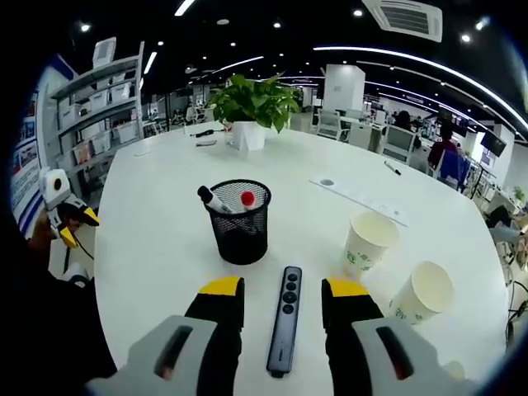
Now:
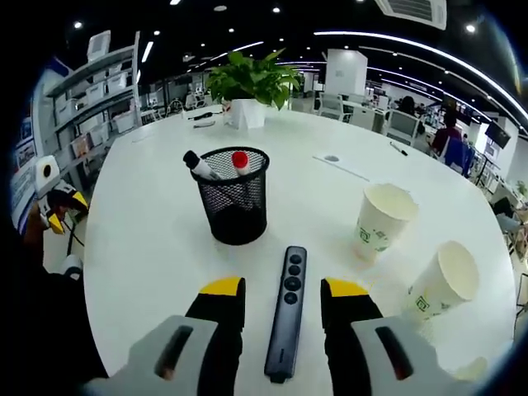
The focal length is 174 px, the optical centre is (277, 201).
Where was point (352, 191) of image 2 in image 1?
[344, 215]
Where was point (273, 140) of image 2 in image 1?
[273, 163]
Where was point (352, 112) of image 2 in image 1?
[350, 128]
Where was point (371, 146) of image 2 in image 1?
[366, 166]
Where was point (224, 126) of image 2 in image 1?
[226, 146]
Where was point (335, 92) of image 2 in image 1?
[333, 108]
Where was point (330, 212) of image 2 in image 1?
[323, 235]
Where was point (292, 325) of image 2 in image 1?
[290, 331]
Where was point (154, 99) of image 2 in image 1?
[155, 109]
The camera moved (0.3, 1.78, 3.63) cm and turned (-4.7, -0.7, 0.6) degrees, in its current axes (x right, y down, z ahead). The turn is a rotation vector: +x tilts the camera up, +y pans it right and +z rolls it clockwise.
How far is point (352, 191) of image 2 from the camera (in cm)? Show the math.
In image 1: (344, 215)
Lens distortion: too large to triangulate
Depth: about 31.7 cm
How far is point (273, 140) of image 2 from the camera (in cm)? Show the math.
In image 1: (273, 163)
Lens distortion: small
Corrected for the turn = (273, 163) rotated by (4.7, 0.7, -0.6) degrees = (275, 148)
Disparity in y = 148 - 140 = 8 px, too small to triangulate
Depth: about 53.7 cm
